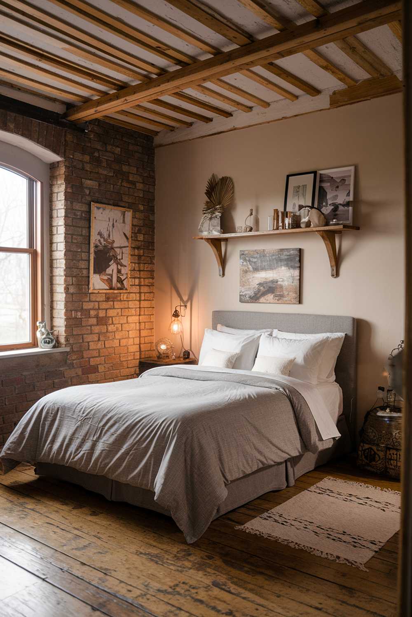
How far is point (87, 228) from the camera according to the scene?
5176 millimetres

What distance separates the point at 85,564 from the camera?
2.68 meters

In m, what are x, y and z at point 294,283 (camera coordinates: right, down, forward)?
(0.79, -0.22, 4.86)

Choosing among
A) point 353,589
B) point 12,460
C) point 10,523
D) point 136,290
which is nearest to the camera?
point 353,589

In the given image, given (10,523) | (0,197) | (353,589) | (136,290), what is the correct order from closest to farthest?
(353,589), (10,523), (0,197), (136,290)

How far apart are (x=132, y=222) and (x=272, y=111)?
1.79m

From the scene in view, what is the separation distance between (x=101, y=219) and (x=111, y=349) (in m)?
1.28

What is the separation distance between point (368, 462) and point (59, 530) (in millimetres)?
2312

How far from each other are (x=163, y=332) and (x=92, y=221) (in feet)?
4.69

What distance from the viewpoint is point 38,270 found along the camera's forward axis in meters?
5.05

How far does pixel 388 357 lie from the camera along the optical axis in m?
4.31

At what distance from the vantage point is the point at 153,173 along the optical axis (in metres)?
5.91

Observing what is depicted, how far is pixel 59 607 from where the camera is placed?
2322 mm

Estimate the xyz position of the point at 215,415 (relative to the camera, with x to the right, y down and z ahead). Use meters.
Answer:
(0.06, 0.63, 3.23)

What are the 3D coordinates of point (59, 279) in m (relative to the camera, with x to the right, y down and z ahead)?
(-1.35, -0.26, 5.04)

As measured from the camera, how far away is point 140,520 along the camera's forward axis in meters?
3.23

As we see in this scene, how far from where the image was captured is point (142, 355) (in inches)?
229

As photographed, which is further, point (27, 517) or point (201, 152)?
point (201, 152)

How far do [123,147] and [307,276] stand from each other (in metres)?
2.32

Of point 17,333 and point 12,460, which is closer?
point 12,460

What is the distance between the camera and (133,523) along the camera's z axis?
10.5 feet

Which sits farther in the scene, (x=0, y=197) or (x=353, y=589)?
(x=0, y=197)

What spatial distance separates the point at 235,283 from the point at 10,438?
2.51m
